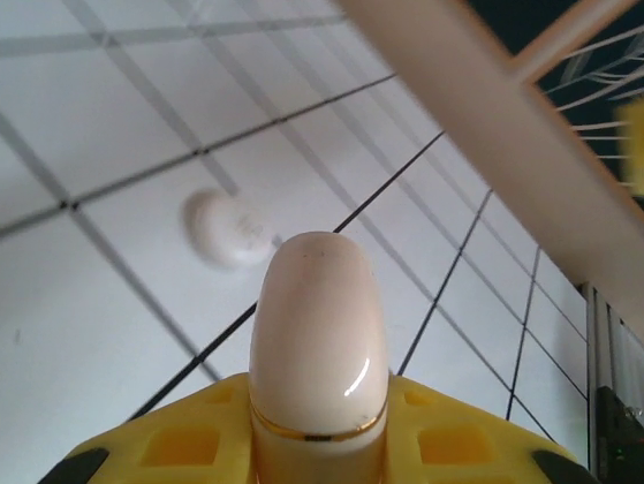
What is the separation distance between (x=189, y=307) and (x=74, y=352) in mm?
60

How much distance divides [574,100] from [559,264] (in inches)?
9.20

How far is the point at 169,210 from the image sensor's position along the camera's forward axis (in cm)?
26.0

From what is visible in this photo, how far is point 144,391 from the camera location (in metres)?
0.20

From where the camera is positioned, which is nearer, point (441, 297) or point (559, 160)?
point (441, 297)

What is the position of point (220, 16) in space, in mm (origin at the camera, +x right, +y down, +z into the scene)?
(-93, -205, 407)

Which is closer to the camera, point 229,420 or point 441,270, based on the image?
point 229,420

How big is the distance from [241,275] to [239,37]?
25.1cm

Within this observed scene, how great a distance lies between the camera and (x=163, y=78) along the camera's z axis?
31.5 cm

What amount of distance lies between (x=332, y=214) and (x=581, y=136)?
42.8 cm

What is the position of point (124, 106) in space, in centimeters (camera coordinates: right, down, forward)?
(-12.3, -8.5, 27.9)

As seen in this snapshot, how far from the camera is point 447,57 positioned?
63.2 centimetres

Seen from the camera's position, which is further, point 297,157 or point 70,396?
point 297,157

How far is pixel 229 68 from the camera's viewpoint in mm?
374

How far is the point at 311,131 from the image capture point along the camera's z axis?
40.2cm

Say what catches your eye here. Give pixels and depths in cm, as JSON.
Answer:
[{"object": "case", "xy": [319, 337], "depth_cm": 6.6}]

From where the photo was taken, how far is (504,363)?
403 mm

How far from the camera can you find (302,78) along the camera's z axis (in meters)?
0.44
